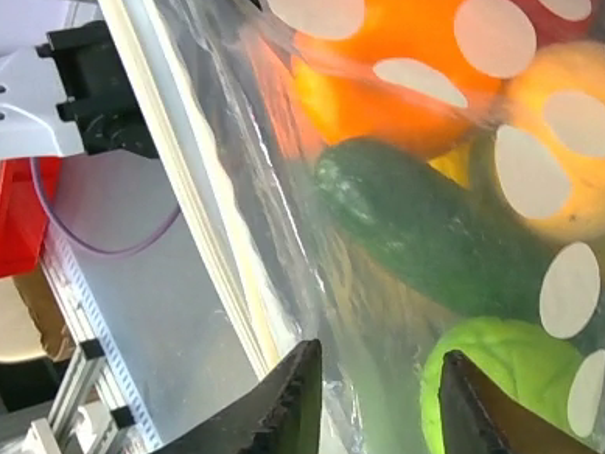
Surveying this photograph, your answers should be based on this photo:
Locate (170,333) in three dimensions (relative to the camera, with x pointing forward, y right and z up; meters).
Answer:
(0.709, -0.148, -0.122)

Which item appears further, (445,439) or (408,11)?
(408,11)

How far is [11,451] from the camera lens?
2.071 metres

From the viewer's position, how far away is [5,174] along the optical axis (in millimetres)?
820

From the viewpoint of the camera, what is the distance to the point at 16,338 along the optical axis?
57.09 inches

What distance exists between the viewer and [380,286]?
16.4 cm

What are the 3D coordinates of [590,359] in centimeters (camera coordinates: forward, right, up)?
(18.6, 9.4, -4.3)

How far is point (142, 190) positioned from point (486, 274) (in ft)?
1.937

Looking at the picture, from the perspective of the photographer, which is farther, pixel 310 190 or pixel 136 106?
pixel 136 106

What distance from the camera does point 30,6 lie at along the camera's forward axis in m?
0.764

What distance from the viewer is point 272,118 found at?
157 millimetres

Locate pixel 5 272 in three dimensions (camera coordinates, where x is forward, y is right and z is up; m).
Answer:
(0.964, -0.439, -0.071)

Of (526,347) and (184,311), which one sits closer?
(526,347)

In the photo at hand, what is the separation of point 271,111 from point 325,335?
0.191ft

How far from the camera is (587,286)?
0.184 meters

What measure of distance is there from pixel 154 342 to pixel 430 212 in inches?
24.85

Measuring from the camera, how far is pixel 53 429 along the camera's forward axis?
3.316ft

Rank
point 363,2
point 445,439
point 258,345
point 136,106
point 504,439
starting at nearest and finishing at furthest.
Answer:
point 504,439
point 445,439
point 258,345
point 363,2
point 136,106

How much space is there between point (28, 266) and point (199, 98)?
0.936 m

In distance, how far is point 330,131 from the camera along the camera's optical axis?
0.161 metres

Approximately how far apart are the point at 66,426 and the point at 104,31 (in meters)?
0.730

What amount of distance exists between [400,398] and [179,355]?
1.864 ft

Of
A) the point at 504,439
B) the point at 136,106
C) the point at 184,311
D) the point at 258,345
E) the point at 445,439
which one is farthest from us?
the point at 184,311
